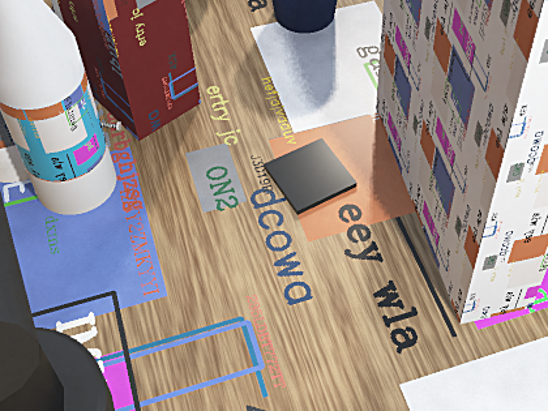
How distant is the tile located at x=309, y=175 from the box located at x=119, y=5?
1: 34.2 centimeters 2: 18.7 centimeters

2

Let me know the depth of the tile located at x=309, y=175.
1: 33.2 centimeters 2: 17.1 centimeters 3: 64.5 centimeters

3

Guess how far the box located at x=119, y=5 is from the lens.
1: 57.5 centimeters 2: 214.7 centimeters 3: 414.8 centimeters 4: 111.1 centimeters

1

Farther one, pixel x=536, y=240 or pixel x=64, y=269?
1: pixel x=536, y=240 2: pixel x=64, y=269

2

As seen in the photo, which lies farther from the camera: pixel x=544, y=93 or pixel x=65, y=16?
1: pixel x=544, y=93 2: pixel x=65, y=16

2

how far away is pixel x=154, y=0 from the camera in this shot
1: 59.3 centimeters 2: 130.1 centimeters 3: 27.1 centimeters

1

